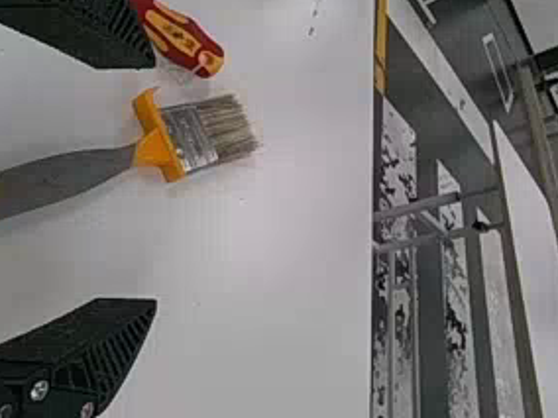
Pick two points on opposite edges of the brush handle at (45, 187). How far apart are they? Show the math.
Real span ≈ 2.3 cm
Edges: (37, 162), (50, 203)
Apparent span = √((50 − 37)² + (203 − 162)²) = 43 px
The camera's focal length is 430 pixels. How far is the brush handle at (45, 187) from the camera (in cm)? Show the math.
Depth = focal length × real span ÷ apparent span = 430 × 2.3 ÷ 43 = 23.0 cm
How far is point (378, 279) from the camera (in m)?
1.938
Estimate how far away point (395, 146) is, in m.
2.519
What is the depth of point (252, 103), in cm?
39.3
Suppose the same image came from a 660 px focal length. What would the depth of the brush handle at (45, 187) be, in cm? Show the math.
Depth = focal length × real span ÷ apparent span = 660 × 2.3 ÷ 43 = 35.3 cm
